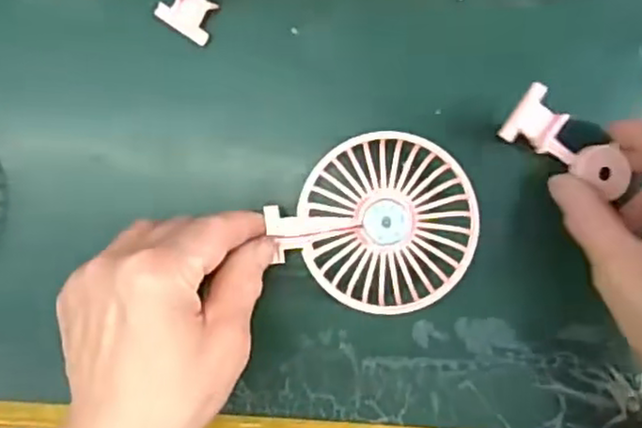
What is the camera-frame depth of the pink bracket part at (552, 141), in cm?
33.8
